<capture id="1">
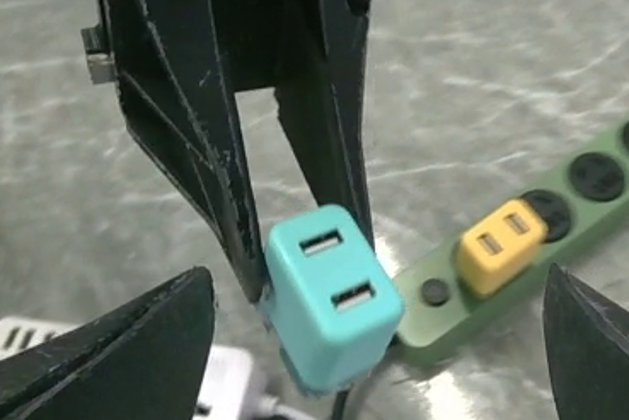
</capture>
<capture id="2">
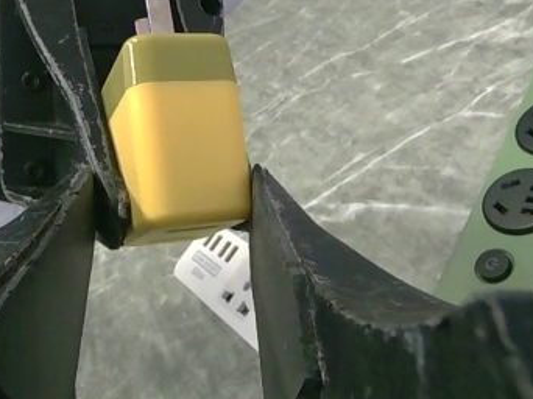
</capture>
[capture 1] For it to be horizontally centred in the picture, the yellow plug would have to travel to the left.
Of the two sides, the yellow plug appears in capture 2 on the left.
